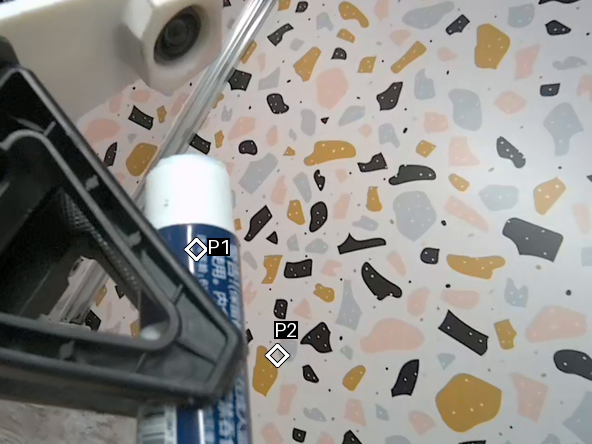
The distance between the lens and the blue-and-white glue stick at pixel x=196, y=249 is 11 cm.
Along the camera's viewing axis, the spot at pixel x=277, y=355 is 70 cm out.
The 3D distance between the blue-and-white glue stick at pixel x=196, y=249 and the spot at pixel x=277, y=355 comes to 61 cm.
